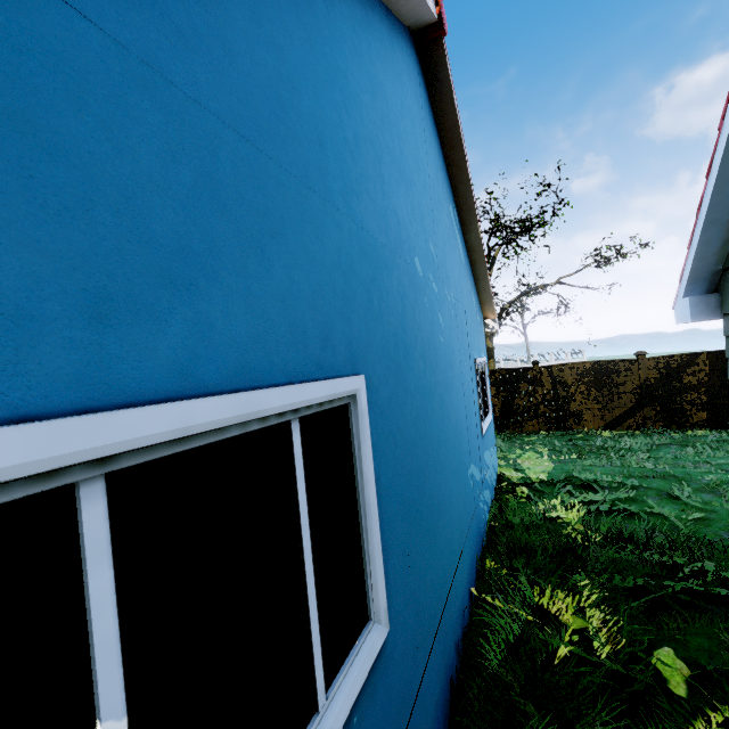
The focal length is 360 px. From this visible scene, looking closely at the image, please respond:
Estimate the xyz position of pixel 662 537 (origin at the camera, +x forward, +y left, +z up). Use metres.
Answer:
(5.52, -4.51, -2.62)

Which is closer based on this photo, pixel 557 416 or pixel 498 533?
pixel 498 533

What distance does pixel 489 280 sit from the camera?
309 inches

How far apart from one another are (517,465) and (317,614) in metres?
8.93

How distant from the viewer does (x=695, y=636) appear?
3.59 meters

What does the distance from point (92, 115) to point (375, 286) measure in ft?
5.53

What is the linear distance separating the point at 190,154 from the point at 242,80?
482 millimetres

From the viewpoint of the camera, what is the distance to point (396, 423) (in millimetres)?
2500

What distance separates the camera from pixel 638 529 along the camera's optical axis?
18.2ft

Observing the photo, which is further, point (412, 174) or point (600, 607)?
point (600, 607)

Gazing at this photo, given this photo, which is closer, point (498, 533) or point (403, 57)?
point (403, 57)

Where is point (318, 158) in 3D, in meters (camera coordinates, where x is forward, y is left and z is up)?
(1.80, 0.23, 1.02)

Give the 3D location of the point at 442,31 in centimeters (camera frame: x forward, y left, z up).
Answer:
(423, -90, 386)

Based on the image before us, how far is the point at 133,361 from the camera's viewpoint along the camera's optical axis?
0.86m

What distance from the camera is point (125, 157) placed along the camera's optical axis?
0.89 meters

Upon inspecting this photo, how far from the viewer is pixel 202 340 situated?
1049 millimetres

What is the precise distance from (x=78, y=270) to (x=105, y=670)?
0.83 m

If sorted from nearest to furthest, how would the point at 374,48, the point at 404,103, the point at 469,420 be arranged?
the point at 374,48
the point at 404,103
the point at 469,420

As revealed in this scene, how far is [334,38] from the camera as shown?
2121mm

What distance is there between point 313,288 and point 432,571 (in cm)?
252

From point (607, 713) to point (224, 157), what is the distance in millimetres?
4649

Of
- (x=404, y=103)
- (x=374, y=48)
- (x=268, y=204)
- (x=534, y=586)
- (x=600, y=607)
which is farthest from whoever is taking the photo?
(x=534, y=586)

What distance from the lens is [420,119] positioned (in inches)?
165
